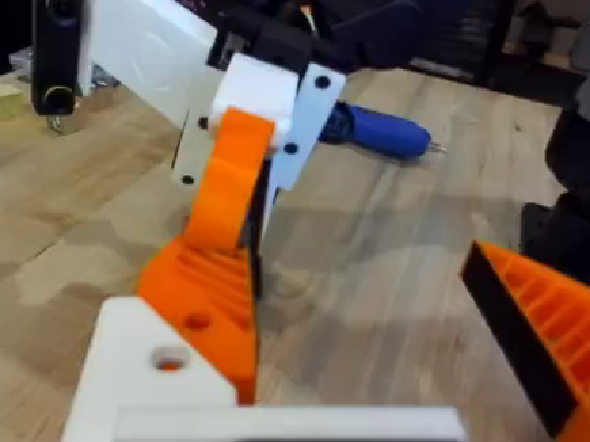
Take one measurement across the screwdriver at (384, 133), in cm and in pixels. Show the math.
Physical size ≈ 4.7 cm
Edge pixels: (380, 153), (389, 115)
Apparent size = sqrt((389 - 380)^2 + (153 - 115)^2) = 39 px
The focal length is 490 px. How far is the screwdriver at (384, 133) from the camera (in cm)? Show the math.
Distance from the camera = focal length * physical size / apparent size = 490 * 4.7 / 39 = 59.1 cm
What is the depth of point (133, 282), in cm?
39.8
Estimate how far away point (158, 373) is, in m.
0.102
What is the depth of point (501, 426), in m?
0.327
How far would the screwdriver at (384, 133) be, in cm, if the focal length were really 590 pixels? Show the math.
Distance from the camera = focal length * physical size / apparent size = 590 * 4.7 / 39 = 71.1 cm
